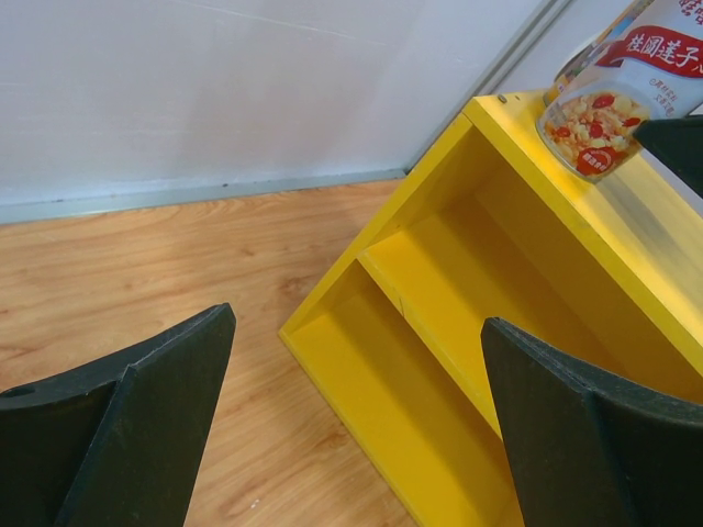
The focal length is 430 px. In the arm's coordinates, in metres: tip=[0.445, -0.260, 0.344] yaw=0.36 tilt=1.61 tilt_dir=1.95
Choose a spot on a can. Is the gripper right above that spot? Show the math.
Can: pixel (645, 76)
Spot straight below the gripper: (179, 511)
Offset right in the image: about 0.137 m
Offset up in the image: about 0.164 m
Image right, in the arm's axes = (cos(yaw), sin(yaw)) = (cos(0.36), sin(0.36)) = (0.936, 0.352)
Image up, in the arm's axes = (-sin(yaw), cos(yaw)) = (-0.352, 0.936)
Move = offset right * image right + offset up * image up = 0.137 * (0.936, 0.352) + 0.164 * (-0.352, 0.936) = (0.071, 0.202) m
Goal = tip + move = (0.445, -0.260) + (0.071, 0.202) = (0.516, -0.058) m
Distance to move = sqrt(0.071^2 + 0.202^2) = 0.214 m
Lined up (within 0.02 m)? 0.214 >= 0.02, so no
